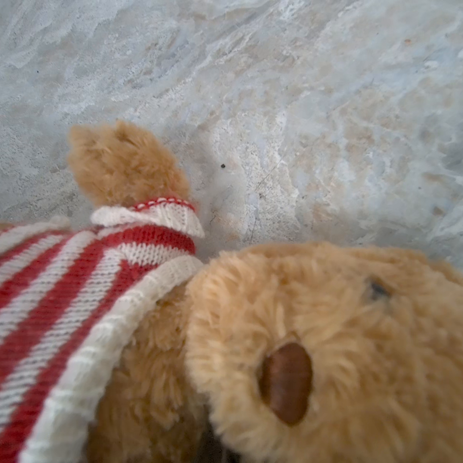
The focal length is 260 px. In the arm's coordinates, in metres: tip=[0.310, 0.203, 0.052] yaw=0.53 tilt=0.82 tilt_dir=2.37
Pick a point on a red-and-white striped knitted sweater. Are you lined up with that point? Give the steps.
Red-and-white striped knitted sweater: at (4, 335)
Going straight down, the gripper lands at: (251, 381)
Offset right in the picture ≈ -0.047 m
Offset up in the picture ≈ 0.021 m
Picture right, in the arm's axes = (cos(yaw), sin(yaw)) = (cos(0.53), sin(0.53)) = (0.863, 0.506)
Picture up, in the arm's axes = (-sin(yaw), cos(yaw)) = (-0.506, 0.863)
Move = offset right * picture right + offset up * picture up = -0.047 * (0.863, 0.506) + 0.021 * (-0.506, 0.863) = (-0.051, -0.006) m
Target = tip + move = (0.310, 0.203) + (-0.051, -0.006) = (0.259, 0.197) m
Length of the move = sqrt((-0.051)^2 + (-0.006)^2) = 0.051 m
Lined up (within 0.02 m)? 0.051 >= 0.02, so no
